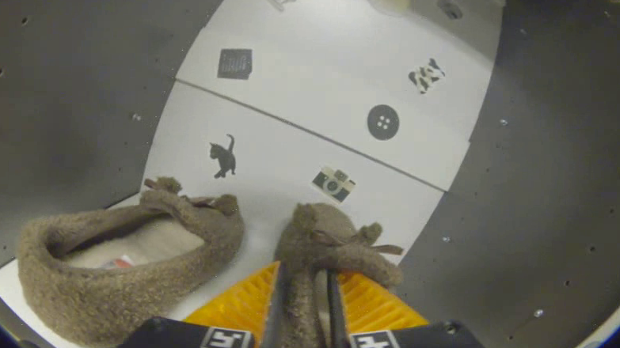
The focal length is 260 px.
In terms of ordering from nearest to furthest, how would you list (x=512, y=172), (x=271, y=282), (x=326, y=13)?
(x=271, y=282) → (x=512, y=172) → (x=326, y=13)

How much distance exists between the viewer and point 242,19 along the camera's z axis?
23.9cm

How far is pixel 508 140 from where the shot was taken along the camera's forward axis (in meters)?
0.205

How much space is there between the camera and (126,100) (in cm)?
17.3

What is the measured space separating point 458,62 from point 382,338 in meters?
0.348

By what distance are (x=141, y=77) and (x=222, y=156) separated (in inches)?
5.30

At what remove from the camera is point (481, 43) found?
0.255 meters

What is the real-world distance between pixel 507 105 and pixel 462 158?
0.326 feet

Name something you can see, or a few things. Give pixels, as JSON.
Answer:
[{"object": "white shelf", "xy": [11, 295]}, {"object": "fuzzy brown slipper", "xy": [126, 271]}]

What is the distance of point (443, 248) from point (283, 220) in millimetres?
187

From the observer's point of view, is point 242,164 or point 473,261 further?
point 242,164

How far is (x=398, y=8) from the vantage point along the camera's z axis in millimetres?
245

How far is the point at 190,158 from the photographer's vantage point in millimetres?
270

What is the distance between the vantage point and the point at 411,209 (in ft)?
0.964

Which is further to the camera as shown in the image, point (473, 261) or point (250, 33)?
point (250, 33)

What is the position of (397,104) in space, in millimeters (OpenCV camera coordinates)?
(100, -90, 270)

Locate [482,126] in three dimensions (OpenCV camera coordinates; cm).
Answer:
(21.5, -6.4, 25.9)

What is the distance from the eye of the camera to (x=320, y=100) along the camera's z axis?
0.870 feet
